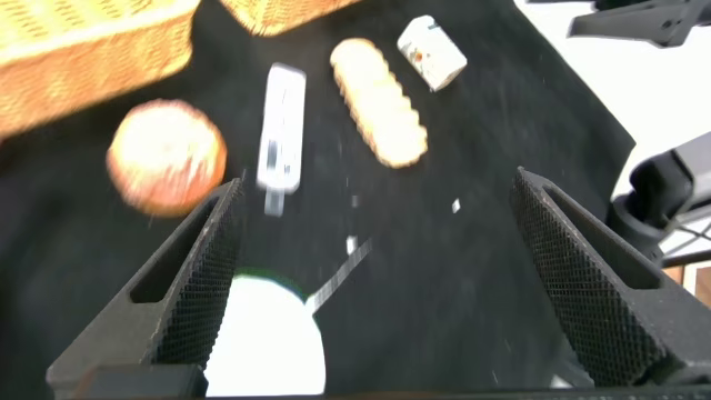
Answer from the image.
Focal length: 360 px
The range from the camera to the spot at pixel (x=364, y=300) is 30 cm.
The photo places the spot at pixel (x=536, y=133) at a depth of 53 cm.
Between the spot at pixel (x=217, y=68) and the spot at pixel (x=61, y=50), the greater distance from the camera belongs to the spot at pixel (x=217, y=68).
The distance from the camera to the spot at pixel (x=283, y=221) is 30 cm.
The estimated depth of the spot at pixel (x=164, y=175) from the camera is 23 cm.
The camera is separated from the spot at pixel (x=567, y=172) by 52 cm.
